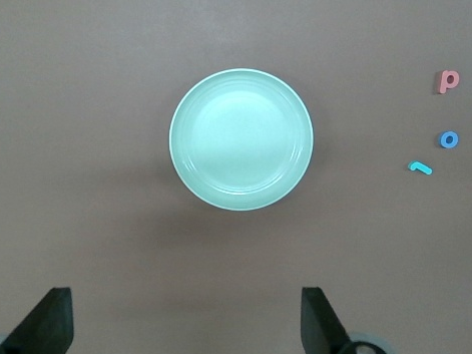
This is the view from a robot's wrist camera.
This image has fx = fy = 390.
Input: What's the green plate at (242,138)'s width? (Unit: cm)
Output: I'd put it at 19.7 cm.
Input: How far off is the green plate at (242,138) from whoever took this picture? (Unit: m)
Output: The green plate at (242,138) sits about 0.553 m away.
